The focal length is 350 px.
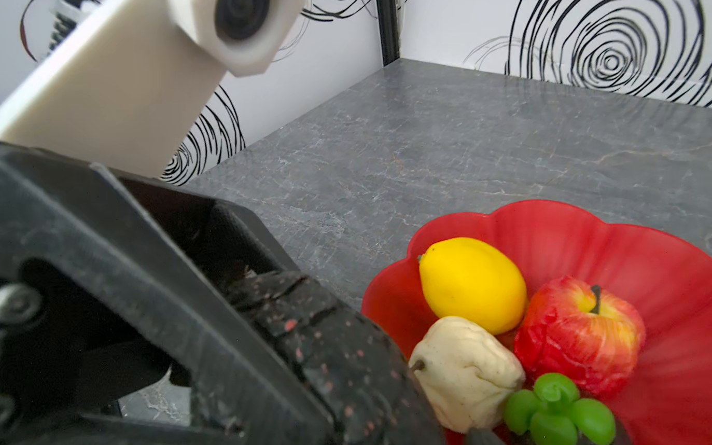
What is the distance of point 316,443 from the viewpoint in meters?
0.059

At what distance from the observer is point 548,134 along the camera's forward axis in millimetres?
489

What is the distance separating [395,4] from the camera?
801 millimetres

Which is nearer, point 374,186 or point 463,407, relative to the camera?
point 463,407

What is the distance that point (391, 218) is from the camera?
422mm

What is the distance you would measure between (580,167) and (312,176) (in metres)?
0.340

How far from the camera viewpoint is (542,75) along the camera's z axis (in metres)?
0.646

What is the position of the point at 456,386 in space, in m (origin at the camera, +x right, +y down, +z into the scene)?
(0.055, 0.086, 0.192)

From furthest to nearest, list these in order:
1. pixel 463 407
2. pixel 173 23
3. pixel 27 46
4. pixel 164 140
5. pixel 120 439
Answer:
pixel 27 46 → pixel 463 407 → pixel 164 140 → pixel 173 23 → pixel 120 439

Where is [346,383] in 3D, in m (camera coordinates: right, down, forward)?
(-0.002, 0.030, 0.067)

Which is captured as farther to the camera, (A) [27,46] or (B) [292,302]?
(A) [27,46]

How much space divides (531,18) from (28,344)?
74.6cm

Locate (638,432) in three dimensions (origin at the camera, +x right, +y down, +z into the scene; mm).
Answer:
(180, 126, 224)

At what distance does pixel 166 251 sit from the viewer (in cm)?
6.9

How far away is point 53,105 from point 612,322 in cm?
27.2

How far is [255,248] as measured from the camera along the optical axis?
11.9cm

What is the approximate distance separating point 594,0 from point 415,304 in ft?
1.759

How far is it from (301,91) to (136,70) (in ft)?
2.230

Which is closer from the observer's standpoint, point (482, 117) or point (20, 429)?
point (20, 429)

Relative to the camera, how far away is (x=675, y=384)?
236 millimetres

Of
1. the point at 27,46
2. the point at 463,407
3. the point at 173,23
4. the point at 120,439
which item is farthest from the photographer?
the point at 27,46

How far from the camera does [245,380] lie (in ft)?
0.199

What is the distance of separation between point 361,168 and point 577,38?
399mm
